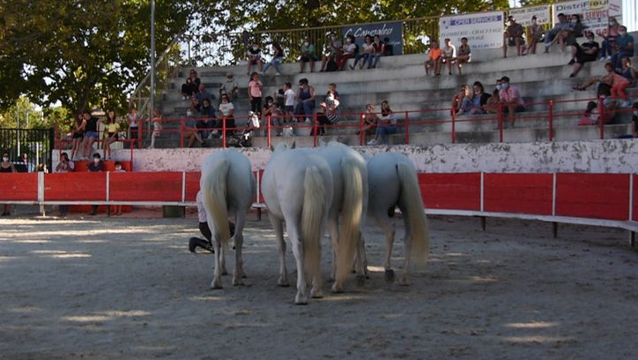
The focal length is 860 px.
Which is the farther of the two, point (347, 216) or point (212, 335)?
point (347, 216)

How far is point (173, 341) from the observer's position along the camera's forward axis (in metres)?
7.31

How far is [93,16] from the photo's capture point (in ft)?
114

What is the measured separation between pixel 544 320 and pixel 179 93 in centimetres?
2607

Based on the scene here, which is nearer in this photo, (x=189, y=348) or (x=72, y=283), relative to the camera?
(x=189, y=348)

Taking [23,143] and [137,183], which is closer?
[137,183]

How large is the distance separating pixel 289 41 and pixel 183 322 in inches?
1115

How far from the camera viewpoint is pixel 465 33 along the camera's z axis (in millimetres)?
29829

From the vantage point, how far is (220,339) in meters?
7.41

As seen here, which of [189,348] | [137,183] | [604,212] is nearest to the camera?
[189,348]

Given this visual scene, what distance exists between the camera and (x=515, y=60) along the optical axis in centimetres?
2734

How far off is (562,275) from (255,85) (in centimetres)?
1835

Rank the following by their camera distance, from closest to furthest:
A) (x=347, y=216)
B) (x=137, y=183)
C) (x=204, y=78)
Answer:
(x=347, y=216) < (x=137, y=183) < (x=204, y=78)

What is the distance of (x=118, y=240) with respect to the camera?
16.3m

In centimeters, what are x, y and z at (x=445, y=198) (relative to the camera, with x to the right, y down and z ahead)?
(293, 44, 2015)

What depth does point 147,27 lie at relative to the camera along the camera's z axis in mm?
39441

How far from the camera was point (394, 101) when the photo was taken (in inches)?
1103

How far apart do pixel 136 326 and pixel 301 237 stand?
2.01 metres

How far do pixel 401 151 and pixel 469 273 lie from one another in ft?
36.2

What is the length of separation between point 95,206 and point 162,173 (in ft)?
7.83

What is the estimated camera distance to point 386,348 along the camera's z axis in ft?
23.5

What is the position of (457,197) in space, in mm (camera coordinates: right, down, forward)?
(3173, 391, 19924)

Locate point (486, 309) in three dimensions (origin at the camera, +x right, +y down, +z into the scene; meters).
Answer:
(1.72, 1.32, 8.95)
